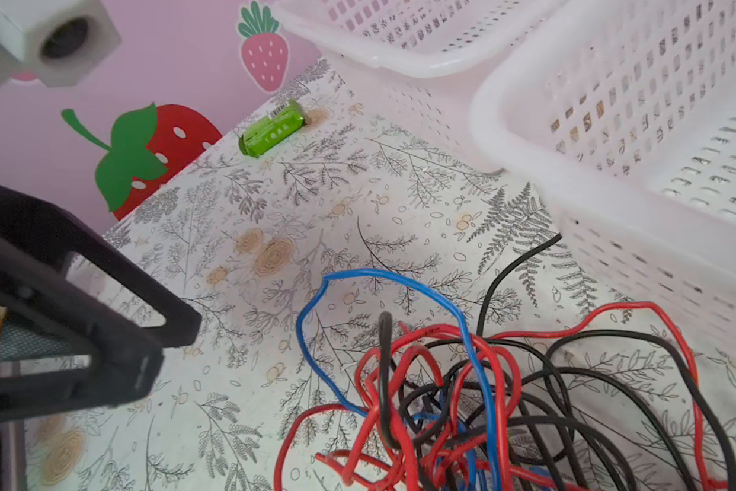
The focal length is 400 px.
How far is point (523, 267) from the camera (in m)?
0.247
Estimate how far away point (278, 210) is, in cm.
36.7
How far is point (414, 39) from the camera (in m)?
0.406
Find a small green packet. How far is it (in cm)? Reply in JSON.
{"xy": [271, 129], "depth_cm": 42.2}
